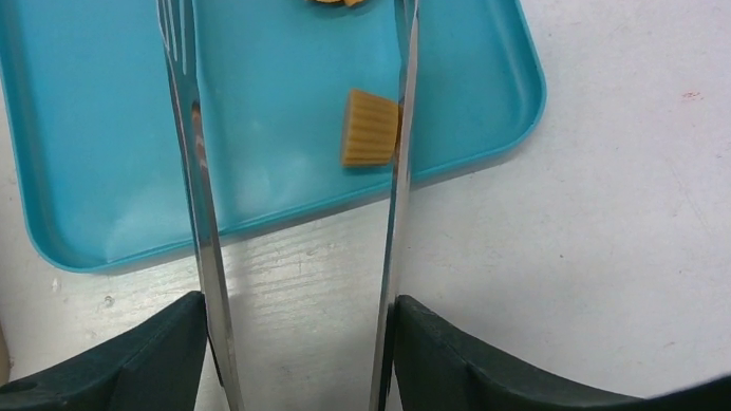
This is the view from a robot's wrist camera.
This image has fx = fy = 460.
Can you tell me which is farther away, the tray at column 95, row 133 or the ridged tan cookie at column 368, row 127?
Farther: the tray

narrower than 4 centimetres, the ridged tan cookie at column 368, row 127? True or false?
true

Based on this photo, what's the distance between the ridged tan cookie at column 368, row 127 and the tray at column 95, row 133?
Approximately 10.4 centimetres.

